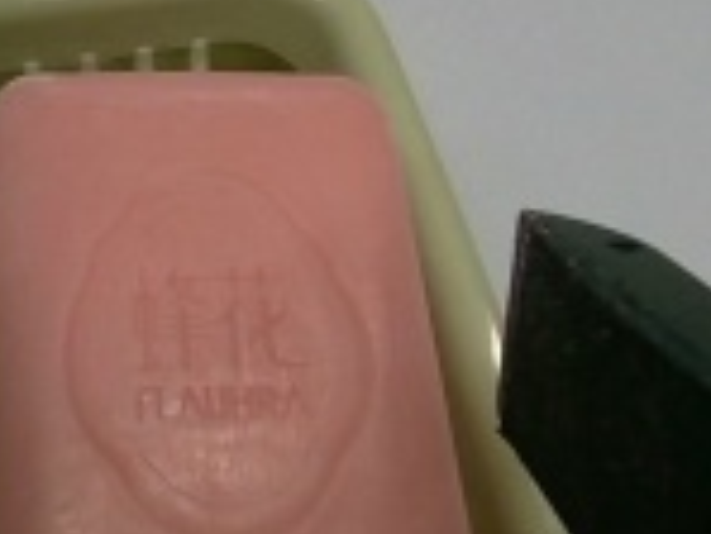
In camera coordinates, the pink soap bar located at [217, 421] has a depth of 11 cm.
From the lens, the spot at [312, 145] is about 12 cm away.
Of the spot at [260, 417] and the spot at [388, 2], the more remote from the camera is the spot at [388, 2].
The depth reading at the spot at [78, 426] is 10 cm.
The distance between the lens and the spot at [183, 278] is 11 cm.
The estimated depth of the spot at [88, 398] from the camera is 10 cm.
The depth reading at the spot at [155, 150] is 12 cm.
